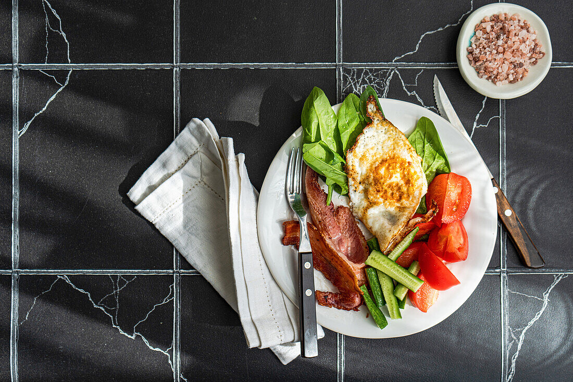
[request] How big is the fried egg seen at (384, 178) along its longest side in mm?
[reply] Approximately 139 mm.
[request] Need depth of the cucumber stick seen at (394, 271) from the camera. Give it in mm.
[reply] Approximately 427 mm.
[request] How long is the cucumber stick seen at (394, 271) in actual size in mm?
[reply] Approximately 53 mm.
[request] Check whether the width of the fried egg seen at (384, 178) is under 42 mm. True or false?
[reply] False.
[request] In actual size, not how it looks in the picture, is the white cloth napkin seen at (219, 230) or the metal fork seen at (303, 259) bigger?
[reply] The white cloth napkin.
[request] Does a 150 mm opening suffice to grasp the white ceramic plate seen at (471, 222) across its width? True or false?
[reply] False.
